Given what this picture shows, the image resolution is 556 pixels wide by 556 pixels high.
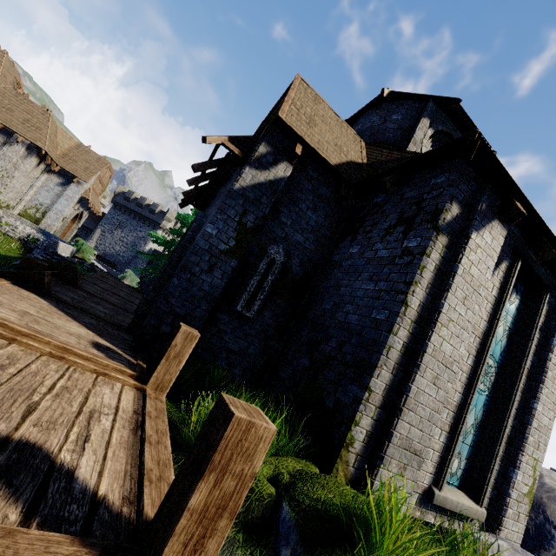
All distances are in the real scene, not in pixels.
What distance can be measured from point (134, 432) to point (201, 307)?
10.0 feet

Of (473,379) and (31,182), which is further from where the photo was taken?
(31,182)

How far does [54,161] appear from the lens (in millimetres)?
23172

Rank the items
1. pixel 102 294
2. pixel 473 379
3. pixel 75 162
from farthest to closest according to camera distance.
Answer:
pixel 75 162
pixel 102 294
pixel 473 379

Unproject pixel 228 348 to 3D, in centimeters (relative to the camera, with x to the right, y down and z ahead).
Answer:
(-113, 163, 641)

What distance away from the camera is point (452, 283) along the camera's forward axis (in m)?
4.75

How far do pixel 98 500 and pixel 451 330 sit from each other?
5.12 metres

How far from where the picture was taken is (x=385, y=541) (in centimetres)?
267

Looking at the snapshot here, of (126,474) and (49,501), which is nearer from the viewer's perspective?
(49,501)

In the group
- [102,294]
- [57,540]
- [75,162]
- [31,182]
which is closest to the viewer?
[57,540]

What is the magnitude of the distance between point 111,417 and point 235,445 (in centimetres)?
223

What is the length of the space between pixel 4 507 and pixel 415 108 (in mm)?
13465

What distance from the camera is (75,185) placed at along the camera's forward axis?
81.0ft

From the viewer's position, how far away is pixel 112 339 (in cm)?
546

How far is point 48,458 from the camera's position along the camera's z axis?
7.01ft

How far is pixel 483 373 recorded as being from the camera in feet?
19.1

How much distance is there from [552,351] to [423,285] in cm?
427

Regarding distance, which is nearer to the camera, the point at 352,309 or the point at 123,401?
the point at 123,401

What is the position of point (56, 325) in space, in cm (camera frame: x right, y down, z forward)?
(-365, 78, 457)

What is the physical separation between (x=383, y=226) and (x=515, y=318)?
3.68 metres

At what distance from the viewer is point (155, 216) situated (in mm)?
45875

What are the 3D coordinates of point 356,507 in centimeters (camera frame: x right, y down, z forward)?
(88, 258, 312)

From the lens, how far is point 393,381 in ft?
14.7
